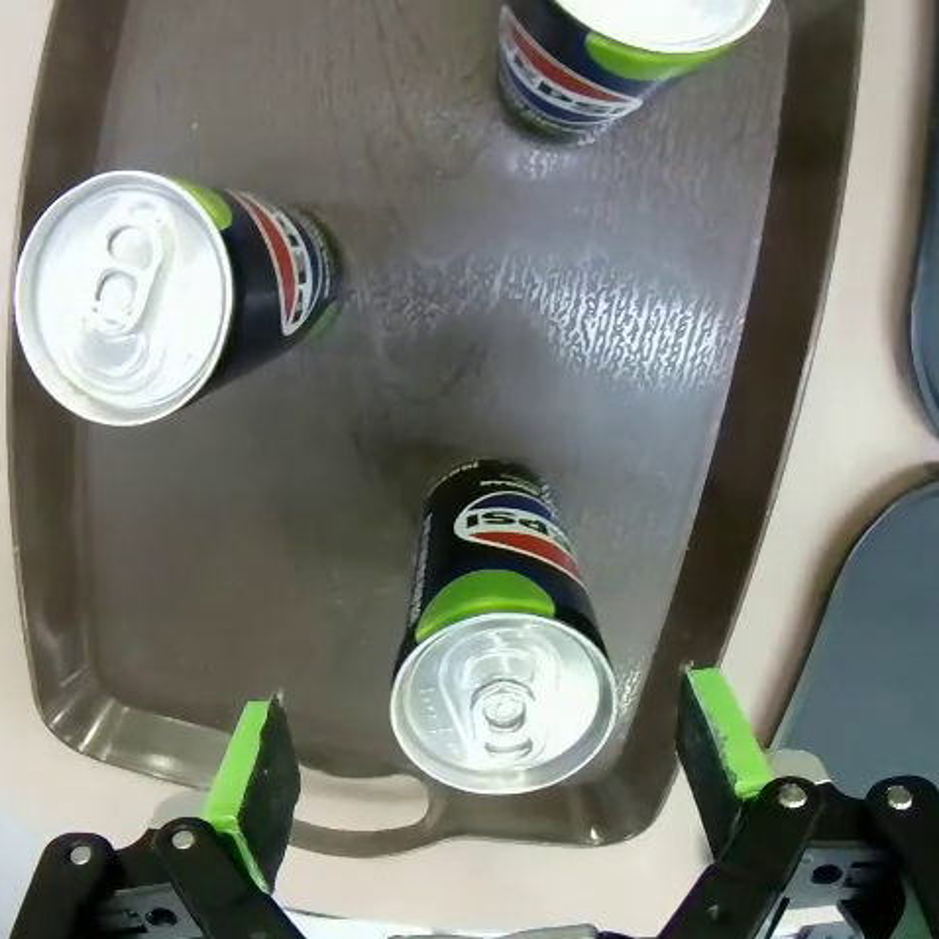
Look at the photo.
Prompt: Planning a pinch grasp on the can at (503,682): how wide is it? Reply in plain English.
Response: Best guess: 4.3 centimetres.

Prompt: Compute the depth of the can at (503,682) in camera coordinates. Reply in plain English.
Response: Its depth is about 15.4 centimetres.

